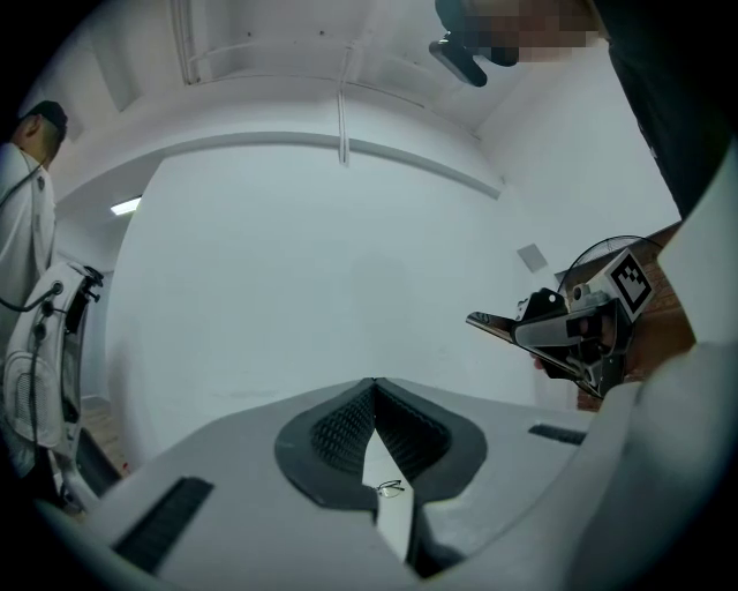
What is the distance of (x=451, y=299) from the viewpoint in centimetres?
70.8

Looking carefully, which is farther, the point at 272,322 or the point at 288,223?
the point at 288,223

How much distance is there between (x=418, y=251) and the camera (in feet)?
2.348

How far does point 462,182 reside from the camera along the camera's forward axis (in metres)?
1.004

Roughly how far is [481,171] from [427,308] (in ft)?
4.282

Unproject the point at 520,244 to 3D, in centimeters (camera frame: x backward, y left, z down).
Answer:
(-105.0, -114.0, -37.8)

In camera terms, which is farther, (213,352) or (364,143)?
(364,143)

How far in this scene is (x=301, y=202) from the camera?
0.610 meters

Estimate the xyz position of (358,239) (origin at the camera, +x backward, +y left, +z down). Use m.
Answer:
(-0.641, 0.045, -0.206)

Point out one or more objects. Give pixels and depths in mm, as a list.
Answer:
- clip [498,326]: 207 mm

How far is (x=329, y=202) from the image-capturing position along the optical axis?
0.646m

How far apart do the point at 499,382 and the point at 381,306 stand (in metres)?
0.731

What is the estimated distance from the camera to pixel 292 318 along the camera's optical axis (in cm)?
50.4

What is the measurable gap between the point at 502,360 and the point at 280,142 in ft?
5.149

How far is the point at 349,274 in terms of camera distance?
0.597 meters

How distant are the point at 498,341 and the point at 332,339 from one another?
0.805 metres

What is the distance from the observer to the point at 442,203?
2.827 ft

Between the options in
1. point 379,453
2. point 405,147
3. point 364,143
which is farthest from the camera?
point 405,147
